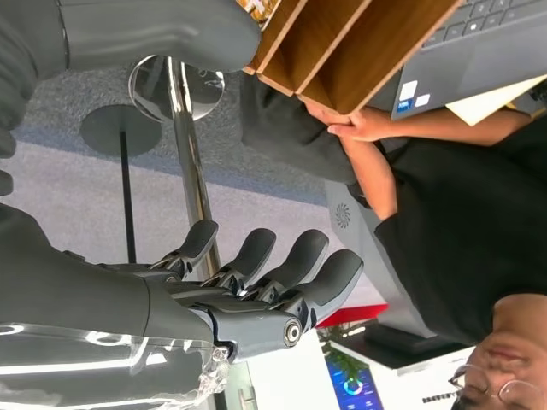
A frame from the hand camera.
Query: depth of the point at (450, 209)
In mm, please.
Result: In this image, the depth of the point at (450, 209) is roughly 714 millimetres.
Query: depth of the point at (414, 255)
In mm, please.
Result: In this image, the depth of the point at (414, 255) is roughly 767 millimetres.
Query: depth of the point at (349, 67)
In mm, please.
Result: In this image, the depth of the point at (349, 67) is roughly 211 millimetres.
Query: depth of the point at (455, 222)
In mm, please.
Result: In this image, the depth of the point at (455, 222) is roughly 704 millimetres.
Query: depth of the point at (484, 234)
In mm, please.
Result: In this image, the depth of the point at (484, 234) is roughly 663 millimetres.
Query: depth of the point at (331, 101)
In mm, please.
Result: In this image, the depth of the point at (331, 101) is roughly 222 millimetres.
